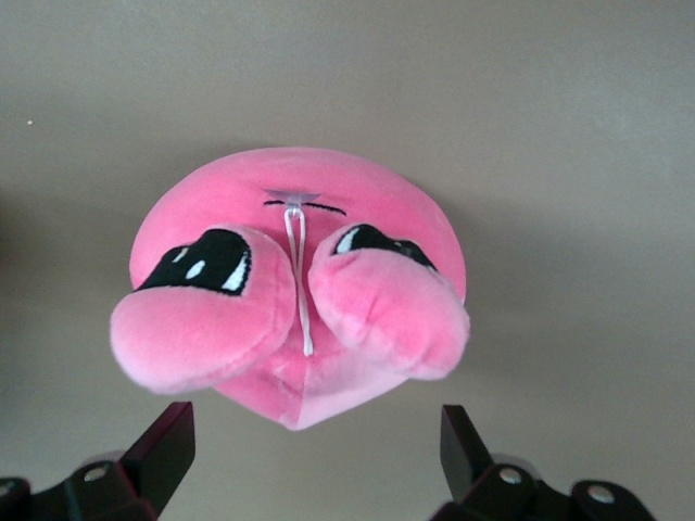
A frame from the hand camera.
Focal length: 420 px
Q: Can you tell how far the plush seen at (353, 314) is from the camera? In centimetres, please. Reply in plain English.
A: Close to 13.0cm.
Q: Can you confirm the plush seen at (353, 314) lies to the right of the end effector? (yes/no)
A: Yes
